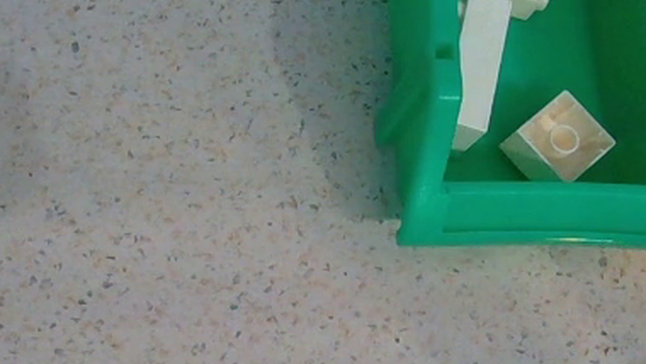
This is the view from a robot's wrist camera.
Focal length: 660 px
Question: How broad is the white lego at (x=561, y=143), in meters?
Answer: 0.037 meters

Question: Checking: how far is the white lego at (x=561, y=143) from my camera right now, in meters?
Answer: 0.281 meters

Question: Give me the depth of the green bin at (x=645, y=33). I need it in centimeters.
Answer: 27.3 centimeters

